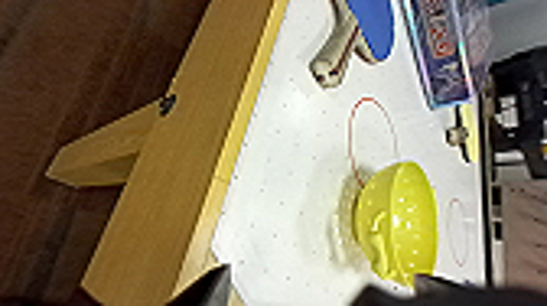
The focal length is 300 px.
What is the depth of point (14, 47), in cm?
74.6
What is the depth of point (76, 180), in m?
0.661
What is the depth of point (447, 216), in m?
0.534
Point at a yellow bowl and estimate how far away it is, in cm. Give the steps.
Location: (385, 216)
Opposite edges: (397, 164), (397, 281)
Size in pixels = 281 − 164 = 117 px
Real size ≈ 10.1 cm
Depth = focal length × real size ÷ size in pixels = 300 × 10.1 ÷ 117 = 25.9 cm
